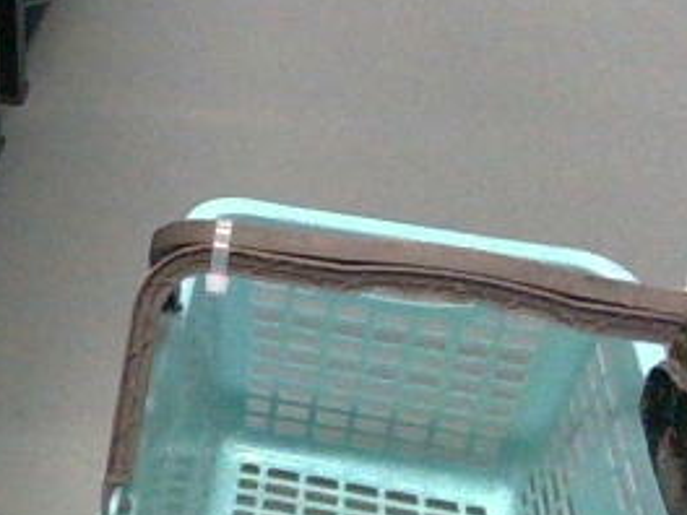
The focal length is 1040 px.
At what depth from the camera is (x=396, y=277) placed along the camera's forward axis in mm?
473

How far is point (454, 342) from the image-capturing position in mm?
730

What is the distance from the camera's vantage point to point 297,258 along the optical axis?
47.8cm

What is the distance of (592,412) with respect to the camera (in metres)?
0.674

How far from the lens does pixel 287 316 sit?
72.7cm

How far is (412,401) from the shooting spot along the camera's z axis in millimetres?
763

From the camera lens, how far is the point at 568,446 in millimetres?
705
